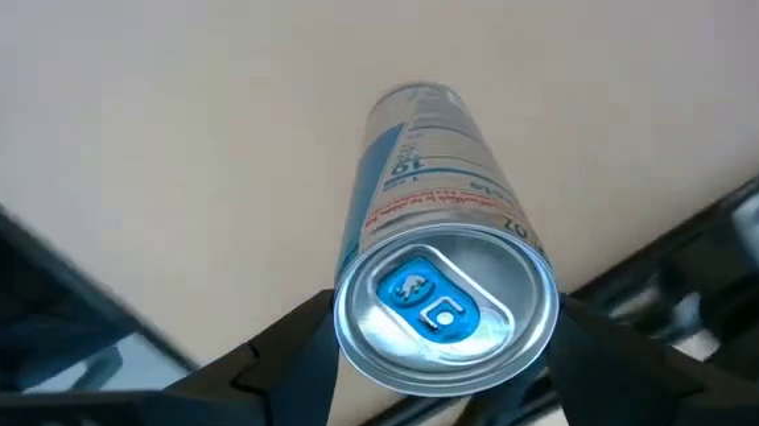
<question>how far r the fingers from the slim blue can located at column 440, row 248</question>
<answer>Roughly 2.4 cm.</answer>
